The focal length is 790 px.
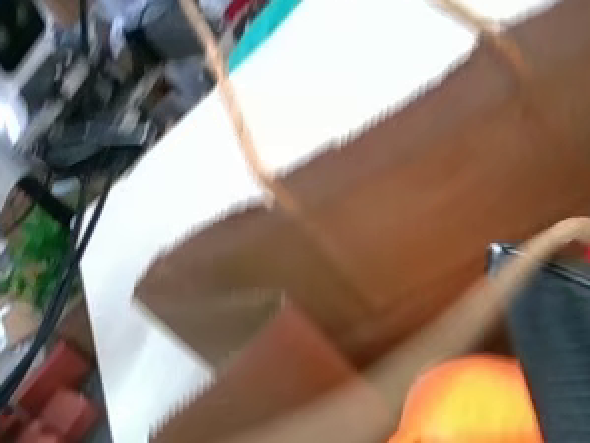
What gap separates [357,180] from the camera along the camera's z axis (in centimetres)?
32.0

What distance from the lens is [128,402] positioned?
563 millimetres

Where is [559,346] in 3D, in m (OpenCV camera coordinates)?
(0.030, 0.014, 0.097)

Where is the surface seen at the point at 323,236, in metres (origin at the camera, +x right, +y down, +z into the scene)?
(0.011, 0.006, 0.329)

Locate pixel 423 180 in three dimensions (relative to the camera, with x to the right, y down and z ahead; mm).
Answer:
(49, -17, 325)

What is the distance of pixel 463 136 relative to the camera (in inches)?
12.46

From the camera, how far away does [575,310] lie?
0.09 metres

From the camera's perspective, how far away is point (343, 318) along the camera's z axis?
1.144ft

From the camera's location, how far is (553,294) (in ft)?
0.32

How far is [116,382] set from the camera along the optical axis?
0.59 m

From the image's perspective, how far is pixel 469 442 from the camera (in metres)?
0.23

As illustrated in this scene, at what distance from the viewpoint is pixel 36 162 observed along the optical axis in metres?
0.44
